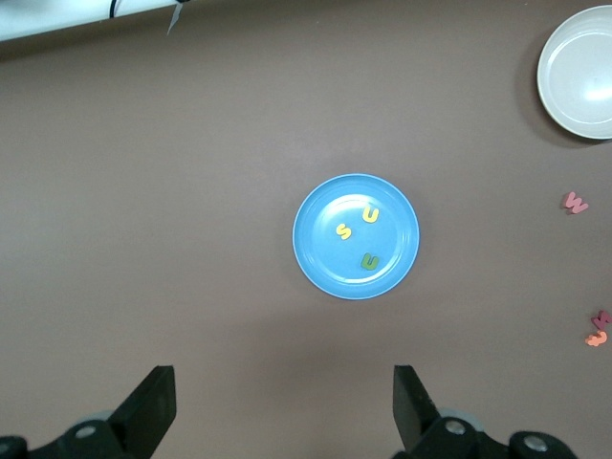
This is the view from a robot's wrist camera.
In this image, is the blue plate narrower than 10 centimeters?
No.
